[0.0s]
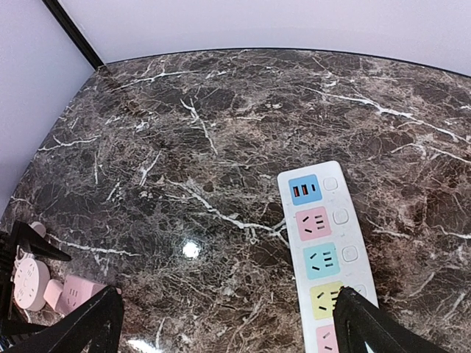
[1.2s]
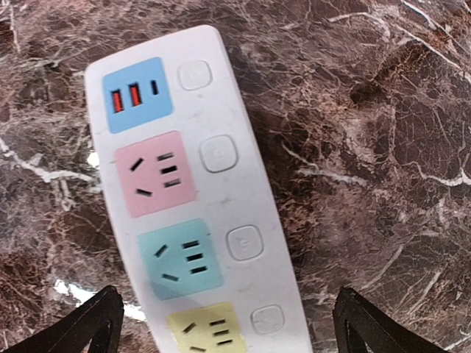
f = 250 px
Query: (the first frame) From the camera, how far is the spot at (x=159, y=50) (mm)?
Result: about 635 mm
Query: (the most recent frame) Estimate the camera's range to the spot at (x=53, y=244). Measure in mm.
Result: about 138 mm
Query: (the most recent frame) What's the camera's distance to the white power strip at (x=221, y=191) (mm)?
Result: about 112 mm
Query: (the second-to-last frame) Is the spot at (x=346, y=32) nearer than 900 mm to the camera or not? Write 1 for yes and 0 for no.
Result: 1
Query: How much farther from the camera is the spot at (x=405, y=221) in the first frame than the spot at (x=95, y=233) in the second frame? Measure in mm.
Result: 111 mm
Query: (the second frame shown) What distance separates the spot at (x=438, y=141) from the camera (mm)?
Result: about 147 mm
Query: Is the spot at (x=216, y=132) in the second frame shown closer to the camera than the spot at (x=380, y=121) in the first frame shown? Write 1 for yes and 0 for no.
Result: 1
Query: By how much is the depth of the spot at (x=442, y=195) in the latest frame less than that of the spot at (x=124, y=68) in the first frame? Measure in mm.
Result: 496 mm
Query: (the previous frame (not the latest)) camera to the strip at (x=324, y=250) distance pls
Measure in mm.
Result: about 240 mm
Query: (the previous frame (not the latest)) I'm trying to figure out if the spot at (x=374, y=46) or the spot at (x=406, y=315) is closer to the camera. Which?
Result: the spot at (x=406, y=315)
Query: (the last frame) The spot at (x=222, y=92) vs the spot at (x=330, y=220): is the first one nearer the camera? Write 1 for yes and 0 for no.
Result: 1
